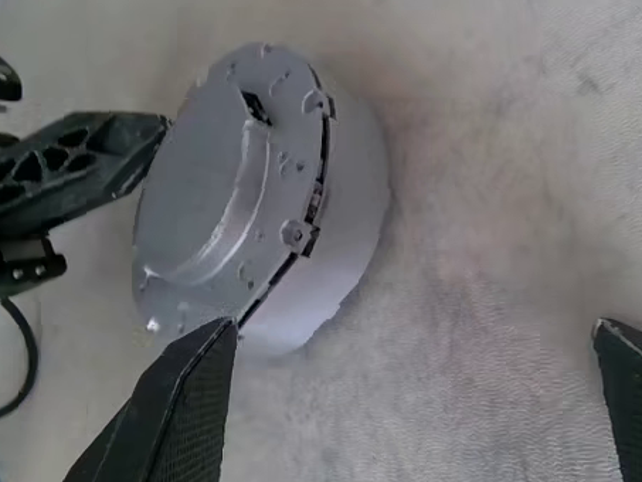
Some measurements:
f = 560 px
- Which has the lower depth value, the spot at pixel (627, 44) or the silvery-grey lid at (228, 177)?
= spot at pixel (627, 44)
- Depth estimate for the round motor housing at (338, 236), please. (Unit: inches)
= 5.3
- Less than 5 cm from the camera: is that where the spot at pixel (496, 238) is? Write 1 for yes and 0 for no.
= 0
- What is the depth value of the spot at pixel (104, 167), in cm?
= 17.8
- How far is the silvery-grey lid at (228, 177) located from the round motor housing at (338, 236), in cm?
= 3.0
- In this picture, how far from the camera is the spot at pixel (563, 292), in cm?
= 11.0
